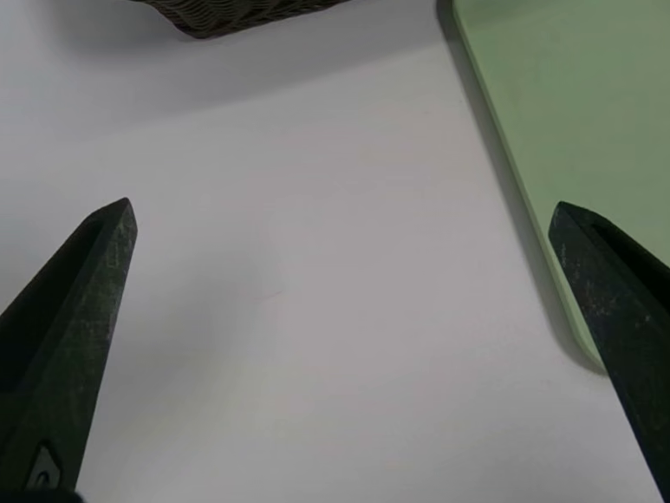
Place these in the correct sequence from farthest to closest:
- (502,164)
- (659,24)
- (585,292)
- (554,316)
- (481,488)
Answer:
(659,24) > (502,164) > (554,316) > (481,488) > (585,292)

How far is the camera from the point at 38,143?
0.34m

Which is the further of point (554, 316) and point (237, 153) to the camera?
point (237, 153)

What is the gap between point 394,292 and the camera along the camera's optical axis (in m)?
0.31

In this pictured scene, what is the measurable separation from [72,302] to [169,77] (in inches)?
11.77

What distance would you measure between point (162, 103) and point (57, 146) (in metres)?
0.07

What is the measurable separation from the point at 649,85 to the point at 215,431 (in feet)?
1.06

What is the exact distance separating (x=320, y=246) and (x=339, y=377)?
7.4 centimetres

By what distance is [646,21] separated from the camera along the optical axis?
0.35m

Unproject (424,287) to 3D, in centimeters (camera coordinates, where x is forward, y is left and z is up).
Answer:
(31.4, -4.9, -2.0)

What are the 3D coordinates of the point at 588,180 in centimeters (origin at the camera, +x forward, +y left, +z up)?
(32.8, -14.4, 4.1)

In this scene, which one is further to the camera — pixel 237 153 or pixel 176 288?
pixel 237 153

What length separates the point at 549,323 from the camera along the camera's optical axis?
308 millimetres

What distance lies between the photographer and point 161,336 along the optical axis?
0.31 m

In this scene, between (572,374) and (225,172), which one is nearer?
(572,374)

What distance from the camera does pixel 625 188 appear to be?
32.6cm

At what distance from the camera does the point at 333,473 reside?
29.0cm

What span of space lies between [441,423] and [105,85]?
0.947 feet

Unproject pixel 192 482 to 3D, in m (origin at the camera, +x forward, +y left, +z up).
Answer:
(0.290, 0.075, -0.121)

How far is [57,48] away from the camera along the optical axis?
14.11 inches

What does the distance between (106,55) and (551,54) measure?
285 mm

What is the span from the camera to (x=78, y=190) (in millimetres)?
332

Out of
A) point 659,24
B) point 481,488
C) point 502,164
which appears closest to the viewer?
point 481,488
